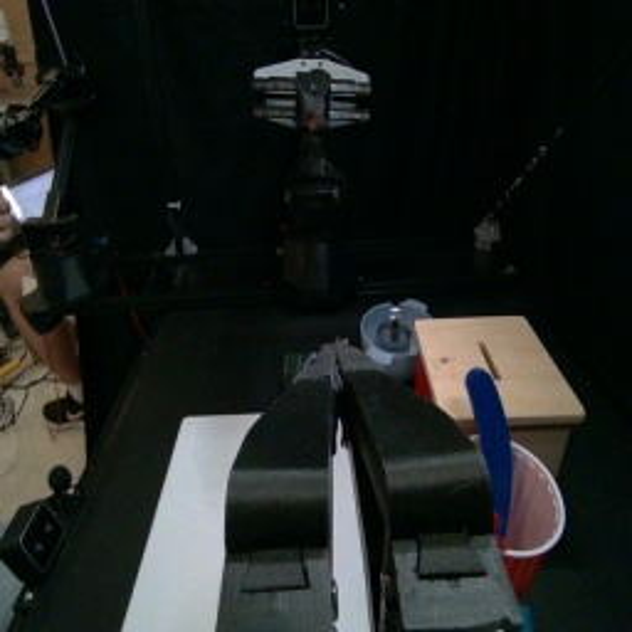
Euclidean the surface at [243, 223]–the surface at [144, 492] (inches) = 21.4
distance camera to the surface at [519, 262] (inches) = 31.7
the surface at [144, 492] depth (inches) = 18.2
the surface at [109, 87] depth beyond the surface at [534, 374] (inches) = 15.1
the surface at [243, 223] depth (inches) = 35.5
estimated depth of the surface at [603, 453] (inches) = 19.1
the surface at [403, 220] depth from viewpoint (inches) = 35.9
